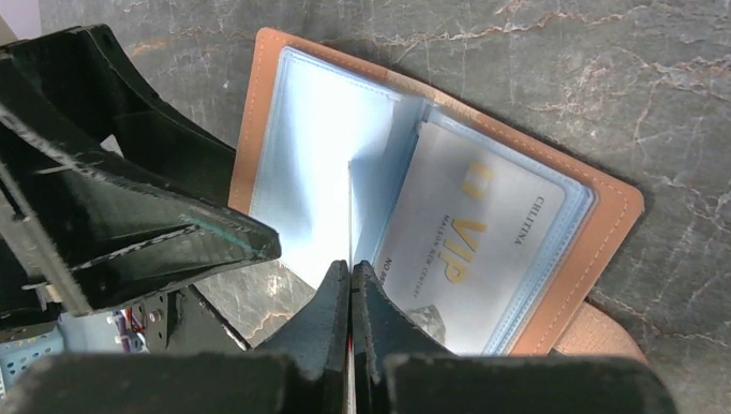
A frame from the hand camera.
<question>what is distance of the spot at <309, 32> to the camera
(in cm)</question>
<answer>21.7</answer>
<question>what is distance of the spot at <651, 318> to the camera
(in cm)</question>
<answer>14.0</answer>
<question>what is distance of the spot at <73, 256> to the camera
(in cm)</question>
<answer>17.3</answer>
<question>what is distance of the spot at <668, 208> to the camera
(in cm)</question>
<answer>13.2</answer>
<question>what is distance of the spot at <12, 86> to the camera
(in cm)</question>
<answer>15.1</answer>
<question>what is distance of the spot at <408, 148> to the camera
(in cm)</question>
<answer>17.6</answer>
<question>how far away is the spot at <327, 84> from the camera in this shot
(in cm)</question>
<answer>18.1</answer>
